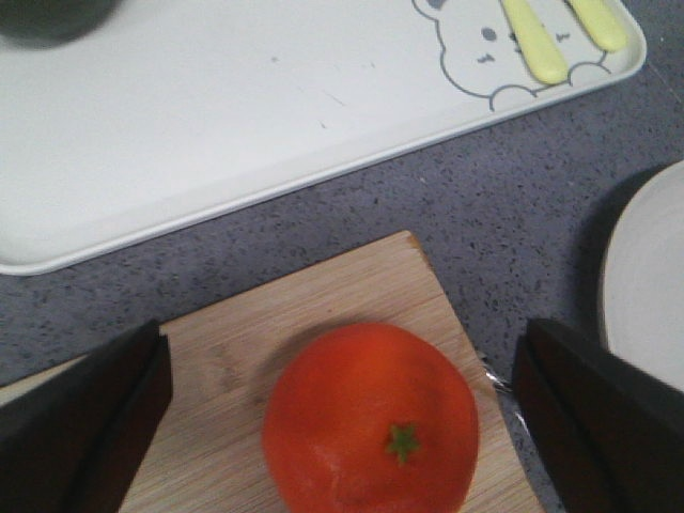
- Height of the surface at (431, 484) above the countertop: 2.8 inches.
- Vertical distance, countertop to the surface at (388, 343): 2.4 inches.
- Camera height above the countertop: 9.1 inches.
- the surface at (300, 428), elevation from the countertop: 2.4 inches.
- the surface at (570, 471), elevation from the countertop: 5.8 inches.
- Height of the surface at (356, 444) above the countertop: 2.8 inches.
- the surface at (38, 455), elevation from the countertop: 6.1 inches.
